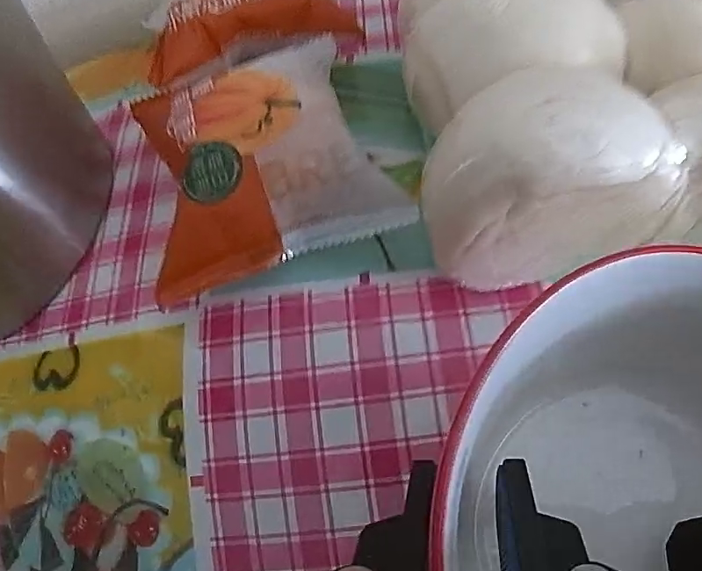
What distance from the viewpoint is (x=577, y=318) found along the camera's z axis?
109 millimetres

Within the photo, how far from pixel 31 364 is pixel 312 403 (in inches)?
5.01

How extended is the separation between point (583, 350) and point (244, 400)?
4.31 inches

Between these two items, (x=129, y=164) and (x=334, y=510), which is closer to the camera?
(x=334, y=510)

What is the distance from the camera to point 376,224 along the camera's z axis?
0.178 metres

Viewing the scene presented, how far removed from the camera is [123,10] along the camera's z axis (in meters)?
0.283

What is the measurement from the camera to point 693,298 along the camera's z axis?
106 millimetres

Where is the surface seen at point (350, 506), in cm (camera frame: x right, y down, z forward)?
(-0.2, 6.7, 15.7)

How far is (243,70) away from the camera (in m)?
0.187

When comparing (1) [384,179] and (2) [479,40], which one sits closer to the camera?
(2) [479,40]

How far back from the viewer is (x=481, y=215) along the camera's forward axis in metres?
0.138

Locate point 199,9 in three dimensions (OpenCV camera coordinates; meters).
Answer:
(-0.071, -0.119, 0.207)

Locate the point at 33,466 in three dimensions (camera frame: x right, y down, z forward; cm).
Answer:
(-12.8, 6.5, 17.8)

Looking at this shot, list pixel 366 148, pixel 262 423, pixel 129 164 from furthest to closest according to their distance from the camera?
pixel 129 164, pixel 366 148, pixel 262 423

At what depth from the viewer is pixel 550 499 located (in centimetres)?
13.1

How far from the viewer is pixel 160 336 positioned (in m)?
0.192

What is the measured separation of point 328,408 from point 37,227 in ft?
0.448

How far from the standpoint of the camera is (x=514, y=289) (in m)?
0.179

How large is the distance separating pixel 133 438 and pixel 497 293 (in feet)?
0.452

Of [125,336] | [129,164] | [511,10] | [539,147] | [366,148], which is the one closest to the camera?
[539,147]

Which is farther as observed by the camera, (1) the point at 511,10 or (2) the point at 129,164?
(2) the point at 129,164

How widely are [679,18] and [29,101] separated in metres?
0.234

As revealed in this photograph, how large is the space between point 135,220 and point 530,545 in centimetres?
20.0
